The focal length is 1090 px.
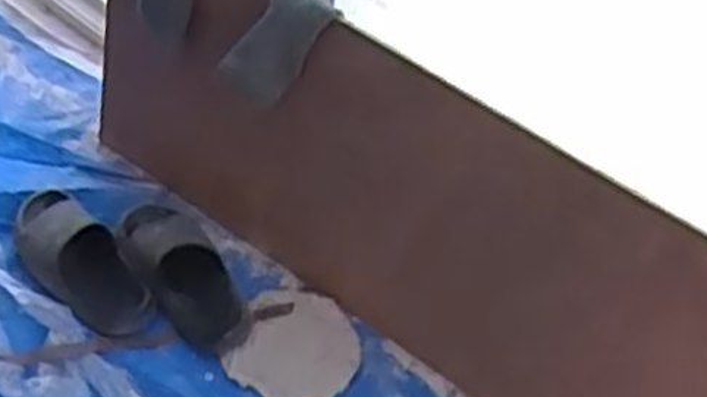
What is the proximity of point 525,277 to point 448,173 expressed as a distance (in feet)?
0.559

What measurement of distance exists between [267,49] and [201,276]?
1.226ft

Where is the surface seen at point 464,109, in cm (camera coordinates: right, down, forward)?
(13.4, -10.8, 131.5)

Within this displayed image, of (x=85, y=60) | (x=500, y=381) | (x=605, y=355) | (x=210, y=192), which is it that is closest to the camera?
(x=605, y=355)

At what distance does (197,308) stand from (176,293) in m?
0.037

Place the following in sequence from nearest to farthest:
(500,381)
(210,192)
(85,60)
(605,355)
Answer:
1. (605,355)
2. (500,381)
3. (210,192)
4. (85,60)

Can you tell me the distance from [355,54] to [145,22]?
0.389 meters

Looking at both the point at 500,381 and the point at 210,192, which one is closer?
the point at 500,381

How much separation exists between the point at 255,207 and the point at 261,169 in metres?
0.082

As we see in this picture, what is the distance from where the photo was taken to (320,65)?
1.442 m

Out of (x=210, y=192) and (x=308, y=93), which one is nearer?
(x=308, y=93)

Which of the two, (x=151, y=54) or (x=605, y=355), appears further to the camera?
(x=151, y=54)

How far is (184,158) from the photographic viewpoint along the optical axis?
1.756 m

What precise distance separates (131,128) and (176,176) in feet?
0.357

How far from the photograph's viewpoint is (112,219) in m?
1.739

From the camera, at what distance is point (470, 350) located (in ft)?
5.106

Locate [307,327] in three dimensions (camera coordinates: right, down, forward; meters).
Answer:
(-0.068, 0.192, 1.636)

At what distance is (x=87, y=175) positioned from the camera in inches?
72.52

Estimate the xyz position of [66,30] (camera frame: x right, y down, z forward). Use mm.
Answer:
(-537, -317, 2074)

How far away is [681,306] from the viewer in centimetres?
126.4

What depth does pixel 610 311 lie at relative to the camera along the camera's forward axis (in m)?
1.348

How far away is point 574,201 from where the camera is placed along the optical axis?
1.275m

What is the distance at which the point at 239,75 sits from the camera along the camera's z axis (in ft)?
5.056
